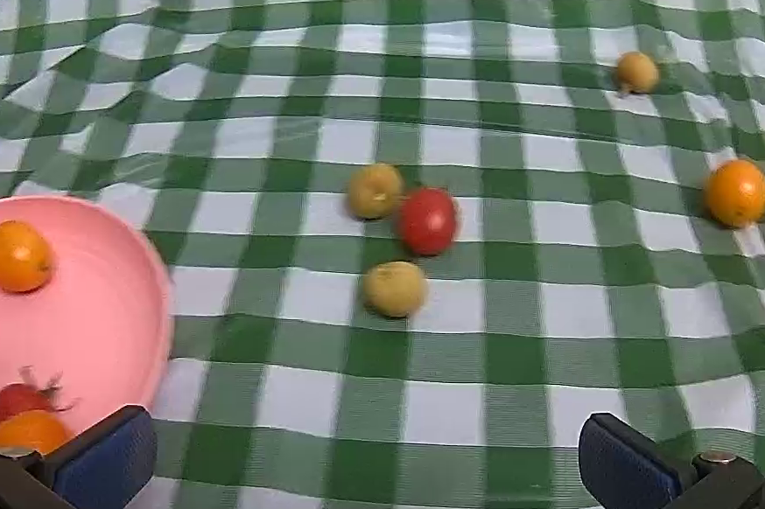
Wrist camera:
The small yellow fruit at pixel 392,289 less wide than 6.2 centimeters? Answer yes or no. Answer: Yes
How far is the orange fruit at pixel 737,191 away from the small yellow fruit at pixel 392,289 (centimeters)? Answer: From the orange fruit at pixel 737,191 to the small yellow fruit at pixel 392,289 it is 20.2 centimeters.
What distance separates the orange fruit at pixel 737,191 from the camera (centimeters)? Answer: The scene depth at the orange fruit at pixel 737,191 is 32.0 centimeters.
